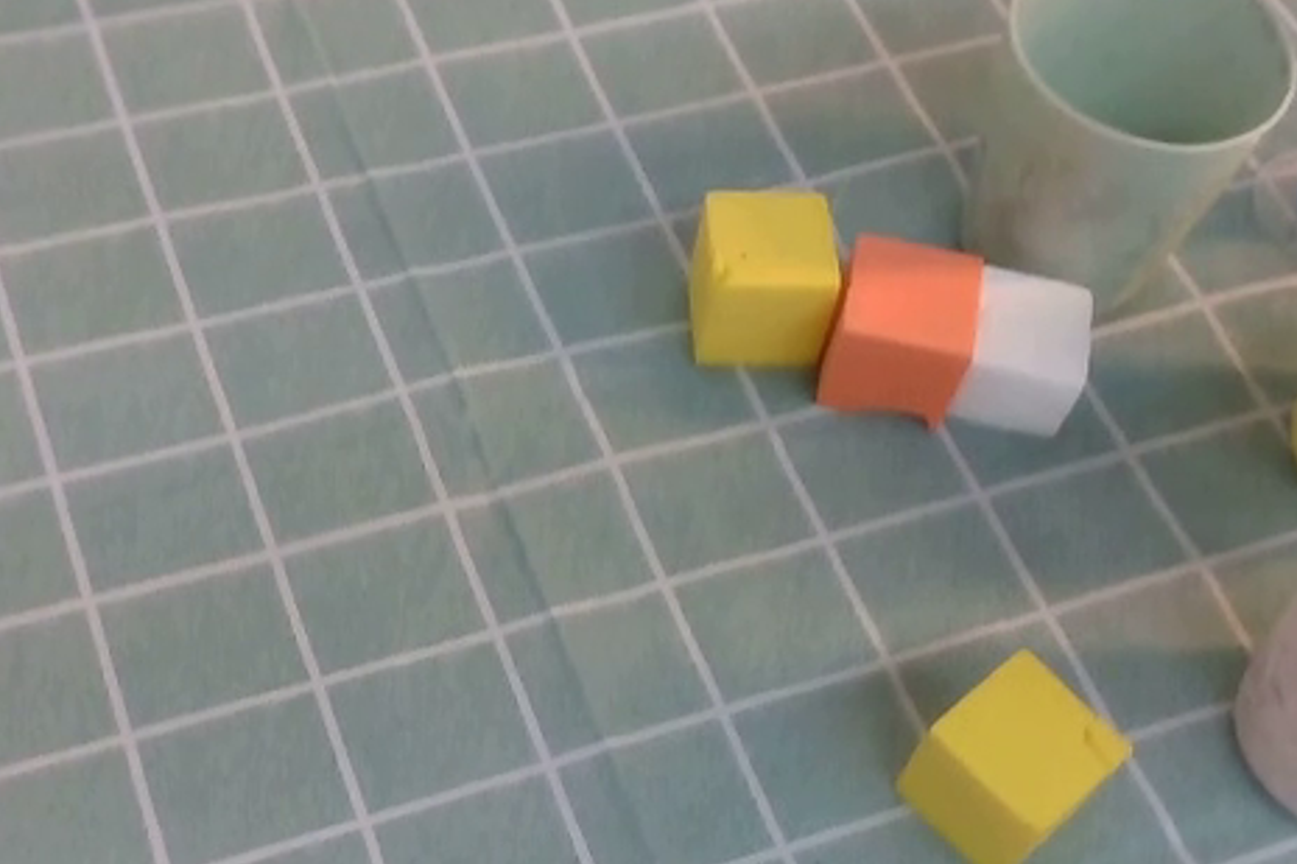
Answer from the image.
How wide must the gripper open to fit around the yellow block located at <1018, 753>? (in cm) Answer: About 4.7 cm.
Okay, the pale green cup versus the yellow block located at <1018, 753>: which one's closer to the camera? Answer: The yellow block.
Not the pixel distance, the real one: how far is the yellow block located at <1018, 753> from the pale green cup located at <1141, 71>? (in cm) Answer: About 22.7 cm.
